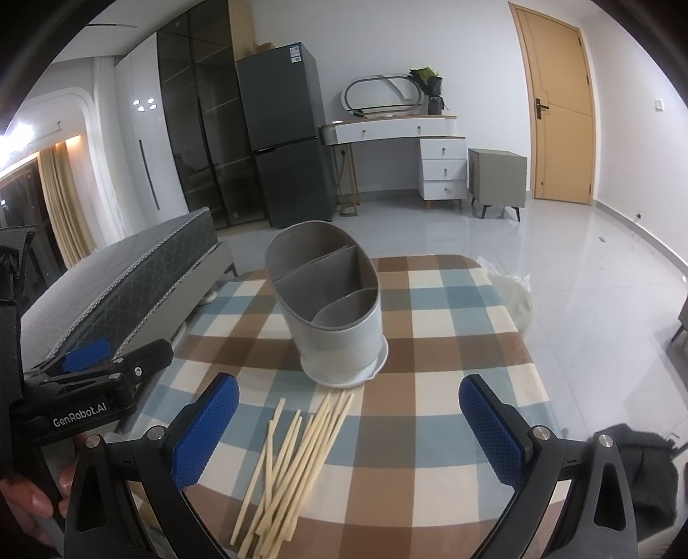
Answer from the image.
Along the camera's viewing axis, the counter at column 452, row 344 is 34.7 centimetres out.
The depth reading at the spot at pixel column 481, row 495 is 17.8 centimetres.
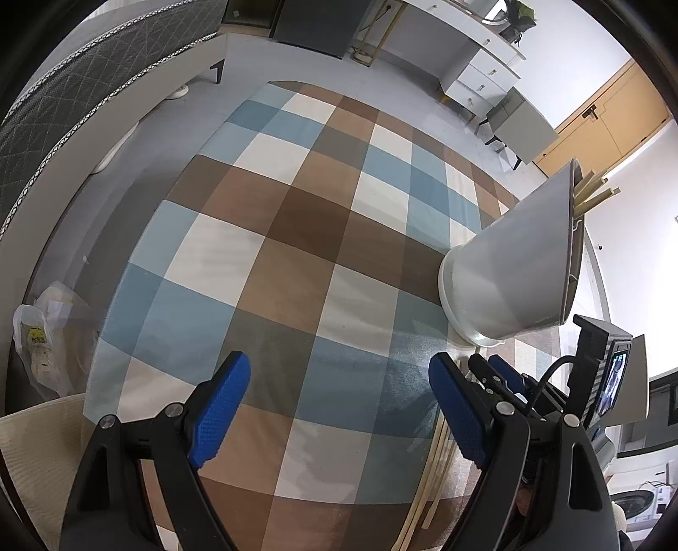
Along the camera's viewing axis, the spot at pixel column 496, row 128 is 122.6 centimetres out.
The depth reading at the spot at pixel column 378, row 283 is 22.6 centimetres.
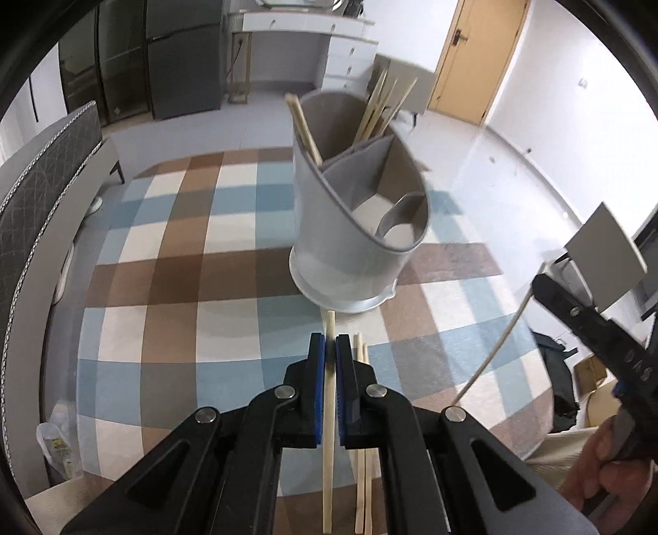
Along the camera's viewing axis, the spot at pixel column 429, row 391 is 21.9 centimetres out.
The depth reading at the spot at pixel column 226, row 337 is 22.0 centimetres.
